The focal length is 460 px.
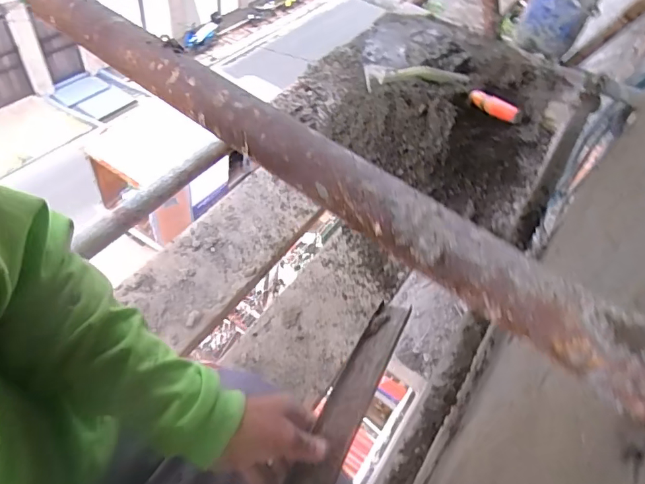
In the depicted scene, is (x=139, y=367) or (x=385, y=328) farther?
(x=385, y=328)

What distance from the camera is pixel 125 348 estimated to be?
1.137 feet

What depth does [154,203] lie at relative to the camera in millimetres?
860

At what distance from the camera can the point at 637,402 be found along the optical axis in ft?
0.91

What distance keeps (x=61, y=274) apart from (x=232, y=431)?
17.8cm

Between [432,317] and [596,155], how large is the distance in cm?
83.9

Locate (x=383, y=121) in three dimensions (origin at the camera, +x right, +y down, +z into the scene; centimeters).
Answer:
(12.3, -25.0, 93.1)

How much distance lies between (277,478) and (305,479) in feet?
0.08

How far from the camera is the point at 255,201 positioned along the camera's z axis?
84.8 centimetres

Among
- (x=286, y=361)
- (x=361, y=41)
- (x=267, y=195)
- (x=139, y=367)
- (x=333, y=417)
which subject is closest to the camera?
(x=139, y=367)

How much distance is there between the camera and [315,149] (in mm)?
333

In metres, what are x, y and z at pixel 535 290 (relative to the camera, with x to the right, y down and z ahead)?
(0.127, 0.028, 0.285)

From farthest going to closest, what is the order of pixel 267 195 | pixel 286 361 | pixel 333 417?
1. pixel 267 195
2. pixel 286 361
3. pixel 333 417

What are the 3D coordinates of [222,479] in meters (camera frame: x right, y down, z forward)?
(-0.104, 0.244, 0.488)

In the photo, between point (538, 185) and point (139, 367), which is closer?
point (139, 367)

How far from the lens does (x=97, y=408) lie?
1.193ft

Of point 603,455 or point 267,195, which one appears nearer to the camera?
point 603,455

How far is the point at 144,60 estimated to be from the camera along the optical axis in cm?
38.2

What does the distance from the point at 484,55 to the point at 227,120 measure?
1.15 m

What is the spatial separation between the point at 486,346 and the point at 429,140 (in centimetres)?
40.6

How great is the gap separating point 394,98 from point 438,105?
0.09 meters

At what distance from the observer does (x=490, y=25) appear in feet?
4.36

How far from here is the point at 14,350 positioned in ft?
1.05
